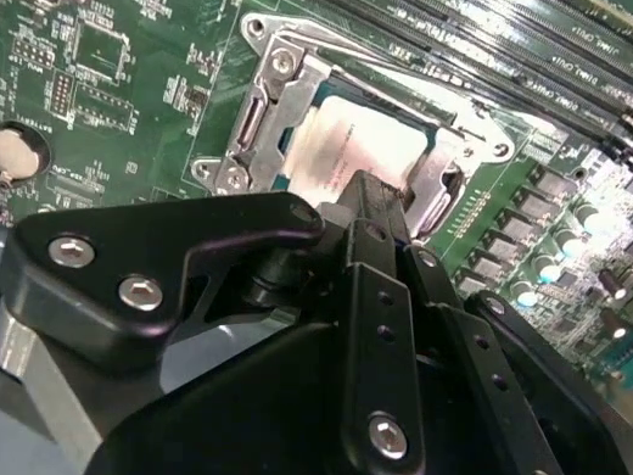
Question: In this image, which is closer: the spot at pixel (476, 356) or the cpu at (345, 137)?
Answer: spot at pixel (476, 356)

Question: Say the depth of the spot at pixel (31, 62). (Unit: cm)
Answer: 16.9

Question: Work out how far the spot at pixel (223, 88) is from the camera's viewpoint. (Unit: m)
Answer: 0.168

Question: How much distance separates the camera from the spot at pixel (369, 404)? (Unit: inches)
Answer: 2.7

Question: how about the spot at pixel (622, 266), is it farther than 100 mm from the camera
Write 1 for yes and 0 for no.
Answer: 1

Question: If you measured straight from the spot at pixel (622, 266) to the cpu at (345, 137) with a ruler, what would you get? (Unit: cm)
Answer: 13.1

